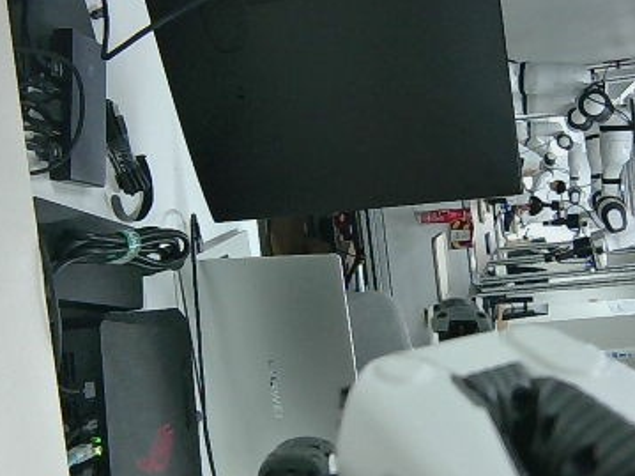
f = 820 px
**Seen from the camera, which is farther off, the point at column 130, row 315 or the point at column 527, row 429?**
point at column 130, row 315

**From where this photo was taken, how far away is the point at column 232, row 138? Give it in centimeters. Roughly is fine.**
85

**farther from camera: the point at column 184, row 43 than the point at column 367, row 423? Yes or no?**
yes

**Kindly provide the distance between the point at column 89, row 340 and the point at column 232, row 138. Give it in centimeters. Roughly is fine.**
24

**Camera-wise, the point at column 89, row 340 or the point at column 202, row 328, which is closer?**
point at column 89, row 340

